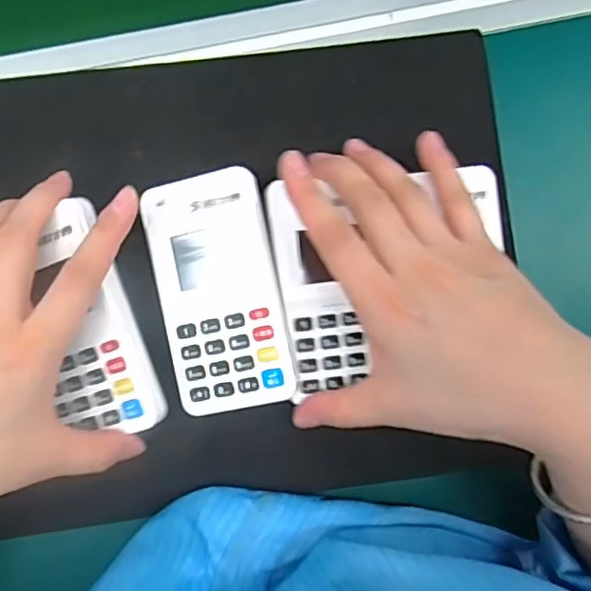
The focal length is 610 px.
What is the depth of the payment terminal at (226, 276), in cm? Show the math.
Endpoints: (193, 176), (242, 409)
True span ≈ 12.7 cm
Span in the image = √((242 − 193)² + (409 − 176)²) = 238 px
Distance = focal length × true span ÷ span in the image = 610 × 12.7 ÷ 238 = 32.6 cm
